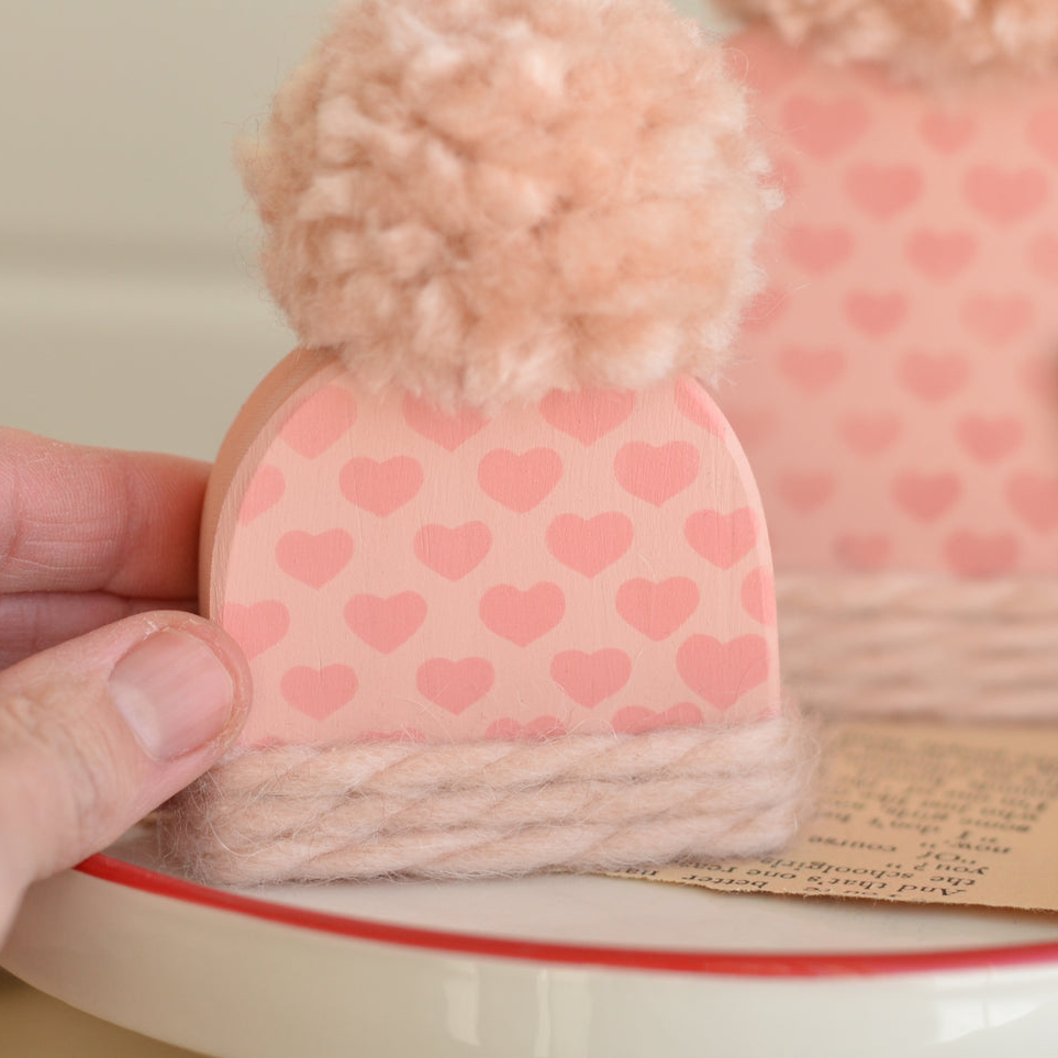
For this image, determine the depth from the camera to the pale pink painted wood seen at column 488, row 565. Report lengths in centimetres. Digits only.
20.7

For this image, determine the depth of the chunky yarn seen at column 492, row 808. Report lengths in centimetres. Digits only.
21.0

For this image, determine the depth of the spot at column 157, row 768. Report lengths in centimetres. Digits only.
19.9

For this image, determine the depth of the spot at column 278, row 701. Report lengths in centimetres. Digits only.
20.8

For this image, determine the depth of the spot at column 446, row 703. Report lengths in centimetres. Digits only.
21.0

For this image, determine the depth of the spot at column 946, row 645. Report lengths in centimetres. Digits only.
26.0

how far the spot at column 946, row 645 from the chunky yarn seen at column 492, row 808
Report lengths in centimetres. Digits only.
8.4

